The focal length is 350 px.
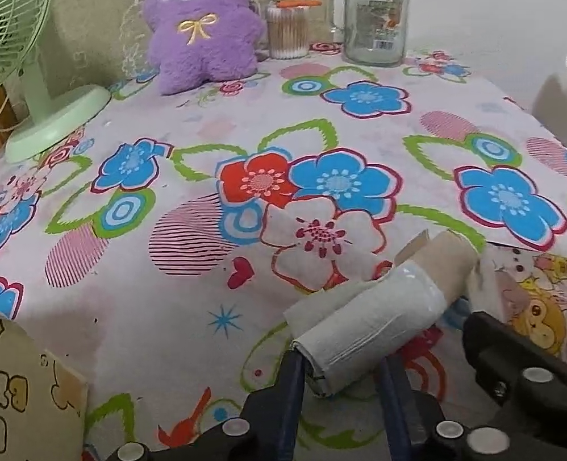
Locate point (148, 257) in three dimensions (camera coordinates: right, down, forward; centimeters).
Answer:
(-7.7, 1.4, 18.9)

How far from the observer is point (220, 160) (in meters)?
0.25

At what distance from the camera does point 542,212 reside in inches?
7.13

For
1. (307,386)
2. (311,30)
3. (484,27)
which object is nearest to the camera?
(307,386)

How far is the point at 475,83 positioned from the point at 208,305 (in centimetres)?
37.9

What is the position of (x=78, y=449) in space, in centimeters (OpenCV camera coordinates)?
(-9.1, 8.6, 10.7)

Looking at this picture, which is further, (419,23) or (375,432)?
(419,23)

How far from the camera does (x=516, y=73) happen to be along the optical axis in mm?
516

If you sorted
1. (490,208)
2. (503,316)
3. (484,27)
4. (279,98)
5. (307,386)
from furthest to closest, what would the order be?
(484,27), (279,98), (490,208), (307,386), (503,316)

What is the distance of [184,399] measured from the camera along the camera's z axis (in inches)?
5.04

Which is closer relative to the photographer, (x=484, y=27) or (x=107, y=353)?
(x=107, y=353)

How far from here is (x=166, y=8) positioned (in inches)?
13.14

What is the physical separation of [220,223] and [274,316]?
0.236 ft

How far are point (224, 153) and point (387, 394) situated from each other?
0.694ft

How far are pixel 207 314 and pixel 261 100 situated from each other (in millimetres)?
234

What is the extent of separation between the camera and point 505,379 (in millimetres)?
70

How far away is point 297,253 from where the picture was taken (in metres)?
0.18

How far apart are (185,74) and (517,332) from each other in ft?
1.28

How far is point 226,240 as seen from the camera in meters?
0.19

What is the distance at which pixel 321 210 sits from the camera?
0.652 ft

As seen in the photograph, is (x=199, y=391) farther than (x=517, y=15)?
No

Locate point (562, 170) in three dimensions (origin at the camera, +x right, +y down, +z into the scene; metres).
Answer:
(0.220, -0.056, 0.213)

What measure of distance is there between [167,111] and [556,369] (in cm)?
37.2
